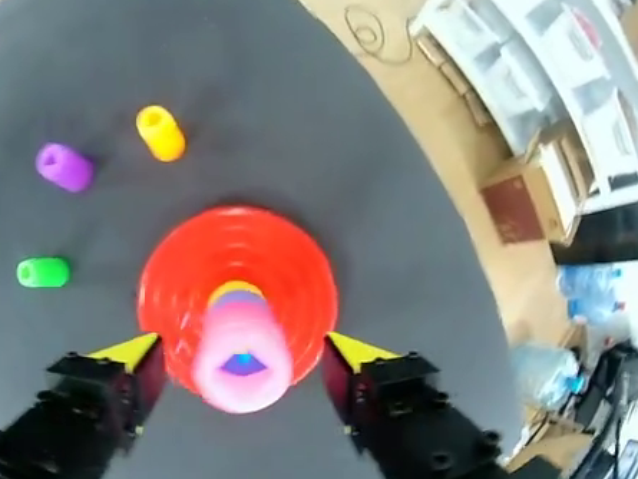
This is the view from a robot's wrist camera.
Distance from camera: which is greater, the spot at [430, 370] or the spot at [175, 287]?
The spot at [175, 287].
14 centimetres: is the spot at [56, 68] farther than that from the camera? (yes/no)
Yes.
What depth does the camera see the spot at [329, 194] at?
28.3 centimetres.
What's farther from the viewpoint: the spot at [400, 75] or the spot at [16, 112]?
The spot at [400, 75].
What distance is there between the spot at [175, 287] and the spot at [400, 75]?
134.6 centimetres.
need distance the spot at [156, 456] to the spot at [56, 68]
47.0 centimetres.
